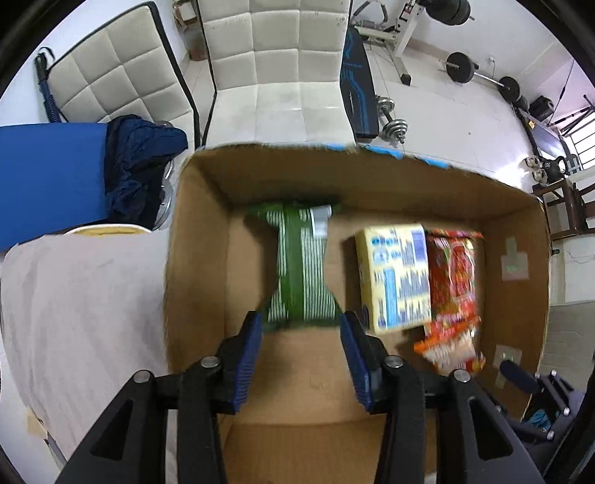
From where the picture was taken, the green bag seen at <302, 270> is about 16.9 cm away.
By my estimate, point <233, 224> is 21.9 cm from the camera.
In this image, the depth of point <219, 63> is roughly 49.1 cm.
The distance from the camera to point <431, 156> is 103.1 cm.
The distance between the lens and point <473, 141> is 109.1 cm.
In camera coordinates, point <277, 208> has a depth of 19.0 cm.
